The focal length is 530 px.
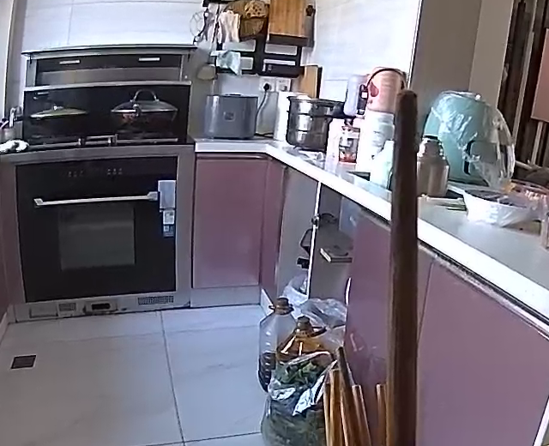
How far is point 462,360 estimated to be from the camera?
930mm

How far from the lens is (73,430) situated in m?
1.587

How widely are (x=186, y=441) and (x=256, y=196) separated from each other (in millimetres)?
1232

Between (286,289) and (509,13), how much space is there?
2.501m

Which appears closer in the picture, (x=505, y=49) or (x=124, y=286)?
(x=124, y=286)

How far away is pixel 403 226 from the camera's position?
0.120 m

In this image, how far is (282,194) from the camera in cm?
223.9

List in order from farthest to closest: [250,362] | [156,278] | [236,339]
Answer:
[156,278]
[236,339]
[250,362]

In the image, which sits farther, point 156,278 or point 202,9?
point 202,9

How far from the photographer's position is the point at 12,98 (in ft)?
8.339

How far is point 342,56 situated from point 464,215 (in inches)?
58.30

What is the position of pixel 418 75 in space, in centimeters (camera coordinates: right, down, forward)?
(48.6, -54.3, 180.8)

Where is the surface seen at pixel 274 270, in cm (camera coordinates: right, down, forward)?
(0.2, 21.3, 238.4)

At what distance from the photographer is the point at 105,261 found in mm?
2385

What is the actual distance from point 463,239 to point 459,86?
1.122 meters

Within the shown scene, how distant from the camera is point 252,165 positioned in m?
2.432

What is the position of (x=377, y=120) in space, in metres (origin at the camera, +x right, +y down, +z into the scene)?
(0.352, -0.371, 1.842)

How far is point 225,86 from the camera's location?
281.5 cm

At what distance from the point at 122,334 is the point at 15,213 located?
74.3 cm

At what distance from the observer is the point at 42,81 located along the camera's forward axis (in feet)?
8.279

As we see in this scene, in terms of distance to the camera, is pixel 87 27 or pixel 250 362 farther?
pixel 87 27

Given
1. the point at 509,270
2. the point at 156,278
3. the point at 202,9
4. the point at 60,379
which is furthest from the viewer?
the point at 202,9

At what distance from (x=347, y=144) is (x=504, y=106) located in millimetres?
2025
